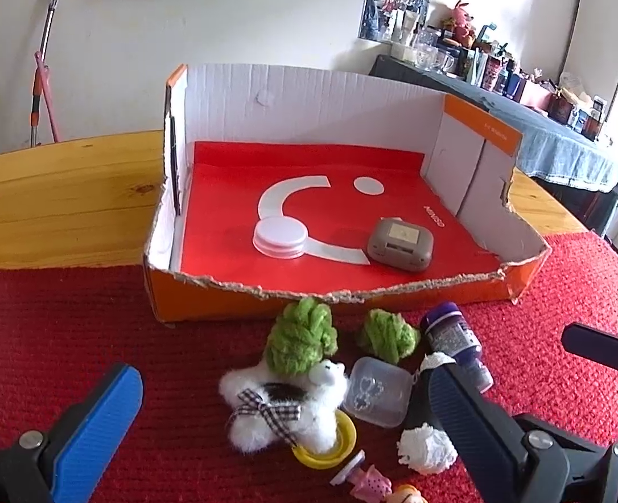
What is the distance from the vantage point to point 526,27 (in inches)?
52.98

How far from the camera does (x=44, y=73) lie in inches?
34.63

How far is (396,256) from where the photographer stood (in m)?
0.249

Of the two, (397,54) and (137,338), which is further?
(397,54)

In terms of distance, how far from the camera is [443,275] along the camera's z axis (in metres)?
0.256

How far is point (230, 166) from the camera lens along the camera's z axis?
34.8 centimetres

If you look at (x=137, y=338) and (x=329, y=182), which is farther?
(x=329, y=182)

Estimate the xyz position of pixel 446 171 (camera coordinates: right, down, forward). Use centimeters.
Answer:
(15.3, -8.9, 35.9)

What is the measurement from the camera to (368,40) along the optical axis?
135.3cm

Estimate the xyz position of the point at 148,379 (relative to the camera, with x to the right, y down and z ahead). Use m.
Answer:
(-0.084, 0.068, 0.162)

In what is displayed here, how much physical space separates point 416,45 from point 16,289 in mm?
1606

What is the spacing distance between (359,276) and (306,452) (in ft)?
0.440

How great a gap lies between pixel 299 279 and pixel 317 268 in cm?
2.0

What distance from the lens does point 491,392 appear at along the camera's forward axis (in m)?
0.185

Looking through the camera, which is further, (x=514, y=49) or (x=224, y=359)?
(x=514, y=49)

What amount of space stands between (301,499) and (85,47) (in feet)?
5.184

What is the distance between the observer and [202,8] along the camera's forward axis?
3.577 ft
